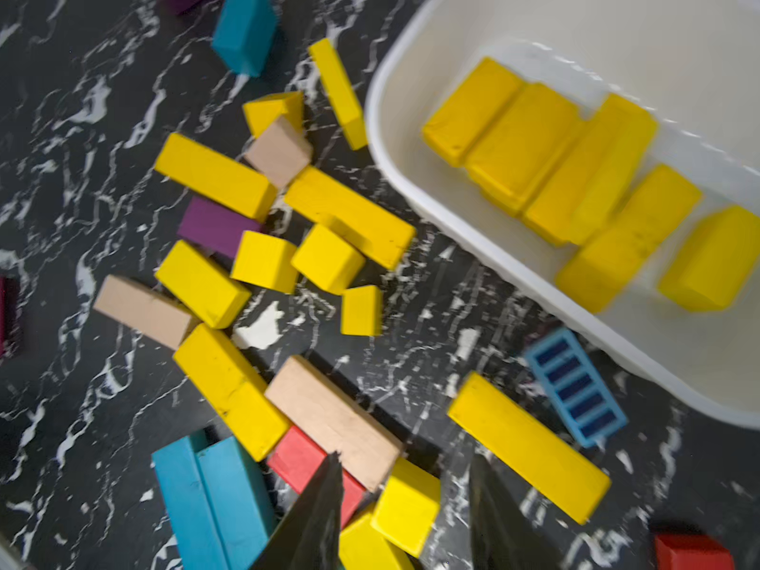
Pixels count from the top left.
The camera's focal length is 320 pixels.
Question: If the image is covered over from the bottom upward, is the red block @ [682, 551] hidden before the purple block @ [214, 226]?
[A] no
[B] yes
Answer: B

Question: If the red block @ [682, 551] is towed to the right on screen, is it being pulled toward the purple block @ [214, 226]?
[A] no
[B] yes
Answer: A

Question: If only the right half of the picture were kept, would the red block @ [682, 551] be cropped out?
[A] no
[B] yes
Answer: A

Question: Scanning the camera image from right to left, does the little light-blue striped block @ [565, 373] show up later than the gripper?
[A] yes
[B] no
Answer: B

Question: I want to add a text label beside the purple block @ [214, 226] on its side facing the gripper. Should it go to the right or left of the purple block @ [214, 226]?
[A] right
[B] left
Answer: A

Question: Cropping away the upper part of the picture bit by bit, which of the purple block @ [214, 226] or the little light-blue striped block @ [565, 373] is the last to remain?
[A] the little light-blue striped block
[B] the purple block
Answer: A

